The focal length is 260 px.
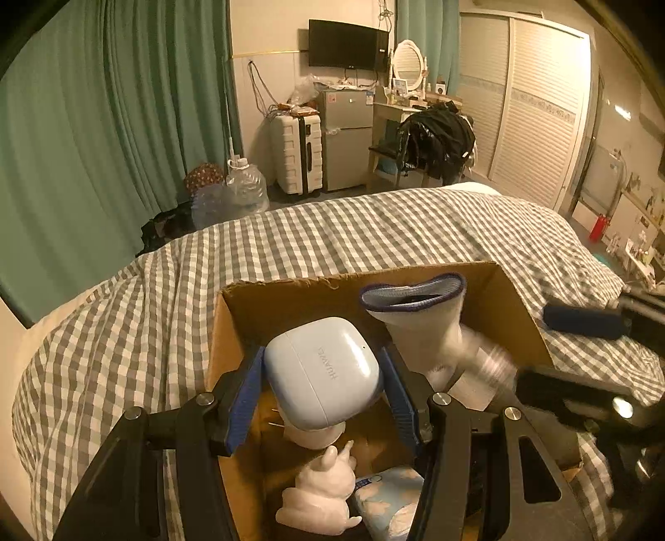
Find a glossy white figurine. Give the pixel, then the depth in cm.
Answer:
[320,495], 12.1 cm

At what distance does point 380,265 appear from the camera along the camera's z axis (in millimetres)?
318

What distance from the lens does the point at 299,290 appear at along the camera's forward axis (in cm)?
16.3

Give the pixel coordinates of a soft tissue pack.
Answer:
[384, 499]

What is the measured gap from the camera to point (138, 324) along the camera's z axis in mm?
213

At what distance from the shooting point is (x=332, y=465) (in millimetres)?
136

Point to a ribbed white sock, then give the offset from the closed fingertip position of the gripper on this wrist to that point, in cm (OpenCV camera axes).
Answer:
(415, 308), offset (5.1, -2.2, 0.3)

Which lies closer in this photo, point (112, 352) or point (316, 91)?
point (112, 352)

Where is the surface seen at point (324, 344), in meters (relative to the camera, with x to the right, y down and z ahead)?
(0.001, 0.026, 0.109)

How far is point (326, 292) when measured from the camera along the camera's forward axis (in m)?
0.17

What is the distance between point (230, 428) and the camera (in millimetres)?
66

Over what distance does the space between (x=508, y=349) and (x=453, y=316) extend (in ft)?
0.29

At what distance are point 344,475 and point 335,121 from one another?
183.4 centimetres

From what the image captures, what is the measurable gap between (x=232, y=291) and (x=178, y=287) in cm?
16.8

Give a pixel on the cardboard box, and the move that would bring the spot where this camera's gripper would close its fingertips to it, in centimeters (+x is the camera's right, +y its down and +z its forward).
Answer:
[291, 299], offset (-2.0, -2.5, 3.6)

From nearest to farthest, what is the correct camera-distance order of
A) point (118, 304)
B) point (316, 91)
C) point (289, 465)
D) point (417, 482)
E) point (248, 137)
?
1. point (417, 482)
2. point (289, 465)
3. point (118, 304)
4. point (316, 91)
5. point (248, 137)

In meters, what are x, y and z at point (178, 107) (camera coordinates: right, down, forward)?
(-1.068, -1.303, 1.324)

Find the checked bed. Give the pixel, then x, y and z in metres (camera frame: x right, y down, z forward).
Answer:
(374, 224), at (0.079, -0.091, 0.379)

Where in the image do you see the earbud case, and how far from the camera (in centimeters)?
(323, 372), 10.1 centimeters

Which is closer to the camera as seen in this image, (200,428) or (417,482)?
(200,428)

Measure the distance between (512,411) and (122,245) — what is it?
5.309 feet

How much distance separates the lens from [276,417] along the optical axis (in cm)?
19.3

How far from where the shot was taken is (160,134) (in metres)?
1.38
